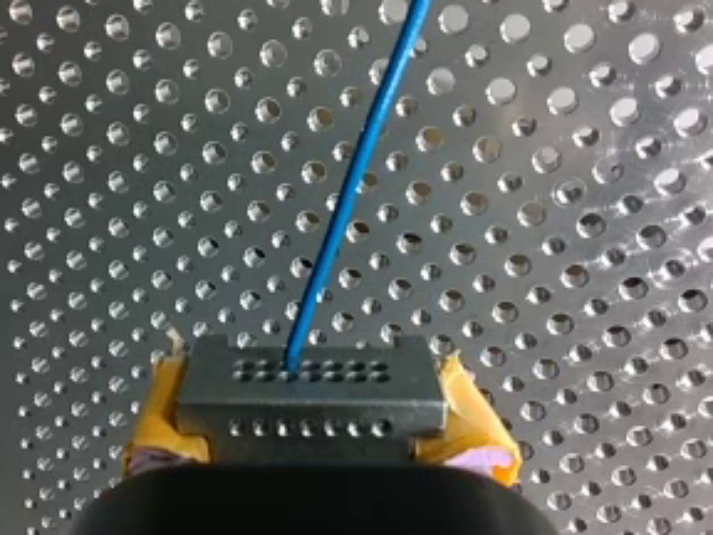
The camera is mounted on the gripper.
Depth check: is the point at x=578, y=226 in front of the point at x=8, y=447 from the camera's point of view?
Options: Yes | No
Yes

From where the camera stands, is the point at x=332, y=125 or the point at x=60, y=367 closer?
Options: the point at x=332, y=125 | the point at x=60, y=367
the point at x=332, y=125

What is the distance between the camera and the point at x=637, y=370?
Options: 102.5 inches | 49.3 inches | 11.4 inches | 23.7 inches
11.4 inches

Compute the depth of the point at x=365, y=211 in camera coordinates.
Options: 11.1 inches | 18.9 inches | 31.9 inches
11.1 inches

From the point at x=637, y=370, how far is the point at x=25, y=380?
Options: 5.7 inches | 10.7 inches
10.7 inches

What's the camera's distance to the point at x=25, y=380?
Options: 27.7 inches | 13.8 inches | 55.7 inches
13.8 inches

